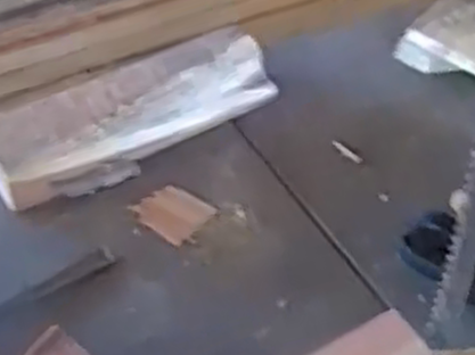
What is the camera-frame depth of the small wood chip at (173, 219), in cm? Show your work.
Opposite edges: (143, 198), (196, 234)
Actual size across the view ≈ 4.9 cm
Apparent size = √((196 − 143)² + (234 − 198)²) = 64 px
Focal length ≈ 880 px
Distance = focal length × actual size ÷ apparent size = 880 × 4.9 ÷ 64 = 67.4 cm
